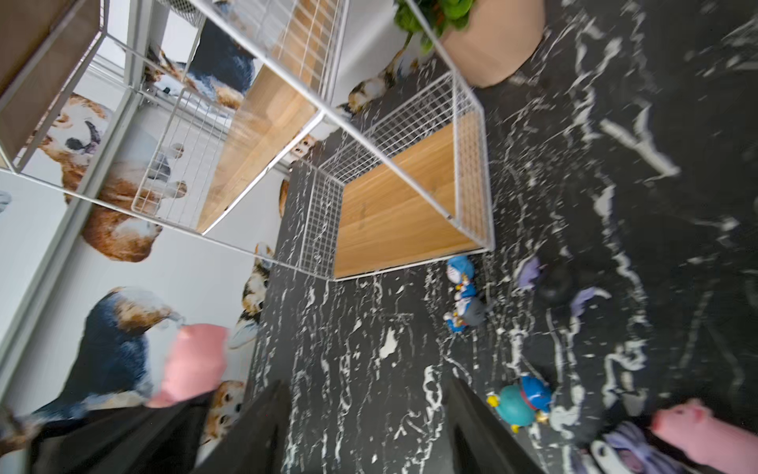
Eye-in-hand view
If the image is turned a quarter turn clockwise, does the pink pig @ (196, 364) end up higher or lower than the potted plant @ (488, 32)?

higher

Swiping on a touchscreen showing this image from the potted plant straight over to the pink pig, would the swipe go right or left?

left

Would the pink pig need a longer hook than the potted plant to pull it in to the camera?

no

Would the lens need a shorter focus distance for the potted plant than for the pink pig?

no

Reading the photo row by row from the top, which of the potted plant or the pink pig would you reach first?

the potted plant

Suppose you tipped the photo onto its side so its top edge faced right. Which of the pink pig or the potted plant would sit nearer the left edge?

the pink pig

